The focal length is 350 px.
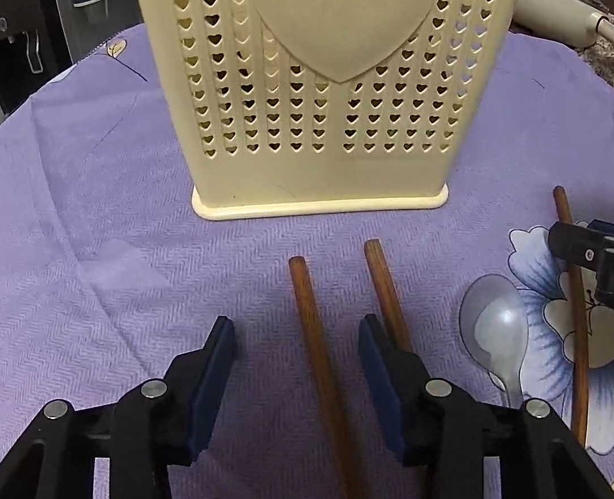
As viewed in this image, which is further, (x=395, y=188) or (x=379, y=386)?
(x=395, y=188)

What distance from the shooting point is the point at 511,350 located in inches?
4.81

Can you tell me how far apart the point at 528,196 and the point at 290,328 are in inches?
6.28

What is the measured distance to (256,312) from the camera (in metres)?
0.133

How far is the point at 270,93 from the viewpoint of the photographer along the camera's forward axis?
0.114m

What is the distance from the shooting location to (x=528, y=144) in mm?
208

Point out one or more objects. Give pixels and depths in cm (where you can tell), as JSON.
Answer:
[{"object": "cream perforated utensil holder", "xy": [327, 52], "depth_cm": 10.0}, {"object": "clear spoon", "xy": [497, 334]}]

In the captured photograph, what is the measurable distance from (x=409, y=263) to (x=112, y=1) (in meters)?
0.759

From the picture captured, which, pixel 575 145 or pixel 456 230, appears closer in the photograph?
pixel 456 230

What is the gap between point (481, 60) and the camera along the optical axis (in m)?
0.103

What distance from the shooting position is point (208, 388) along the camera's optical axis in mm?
85

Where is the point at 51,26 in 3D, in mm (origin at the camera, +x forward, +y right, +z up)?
(400, -466, 401)

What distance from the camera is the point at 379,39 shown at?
0.096m

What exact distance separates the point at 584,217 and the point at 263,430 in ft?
0.706

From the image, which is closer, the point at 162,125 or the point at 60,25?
the point at 162,125

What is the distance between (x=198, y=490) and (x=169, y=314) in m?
0.070

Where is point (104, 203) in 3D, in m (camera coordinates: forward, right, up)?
(0.165, -0.111, 0.024)

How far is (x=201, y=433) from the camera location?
73mm
